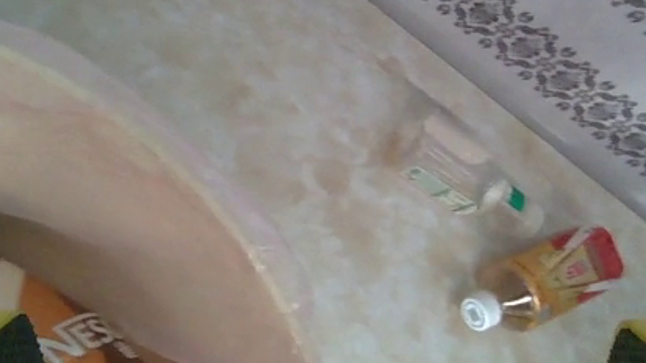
the bottle seen at <534, 287> depth value = 0.535 meters
the bottle seen at <534, 287> width across = 0.060 meters
